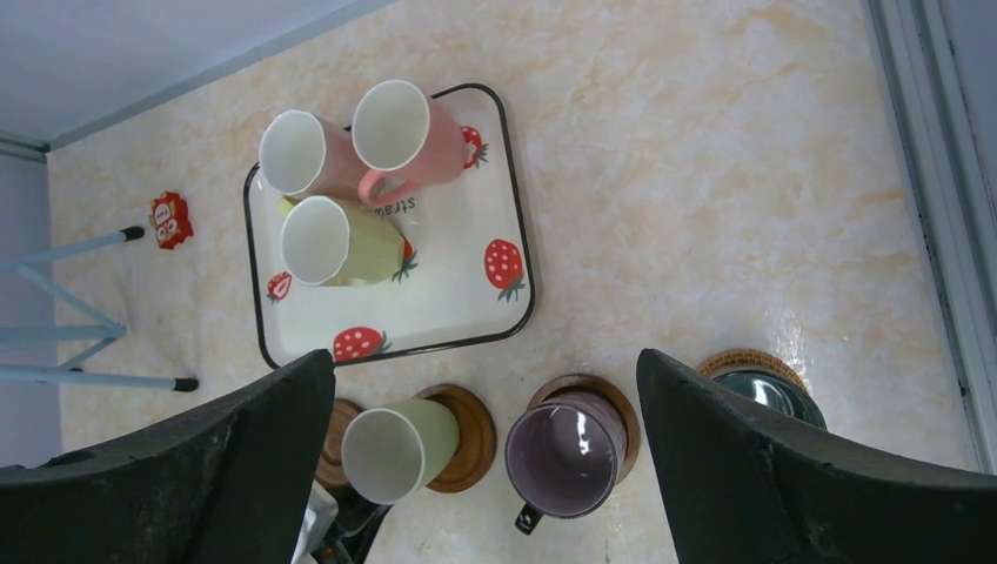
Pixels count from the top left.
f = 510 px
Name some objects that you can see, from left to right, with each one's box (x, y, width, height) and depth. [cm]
1. white strawberry tray: [243, 85, 292, 283], 53.2 cm
2. pink mug: [259, 109, 108, 91], 49.5 cm
3. green cup: [281, 196, 123, 90], 47.4 cm
4. green cup: [341, 400, 119, 105], 46.9 cm
5. pink mug: [352, 80, 115, 127], 47.9 cm
6. round cork coaster: [415, 384, 82, 110], 50.6 cm
7. purple mug: [506, 391, 122, 144], 47.1 cm
8. round wooden coaster: [528, 375, 113, 109], 47.0 cm
9. round cork coaster: [696, 348, 113, 48], 42.9 cm

